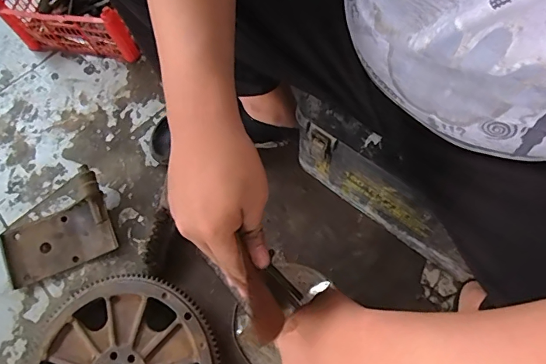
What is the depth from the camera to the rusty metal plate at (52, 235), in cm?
83.1
